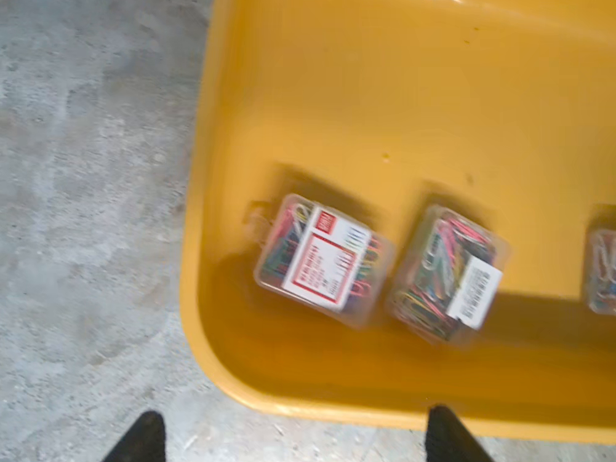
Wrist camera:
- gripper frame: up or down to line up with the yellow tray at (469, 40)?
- up
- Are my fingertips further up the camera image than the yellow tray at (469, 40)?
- no
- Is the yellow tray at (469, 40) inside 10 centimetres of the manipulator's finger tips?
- no
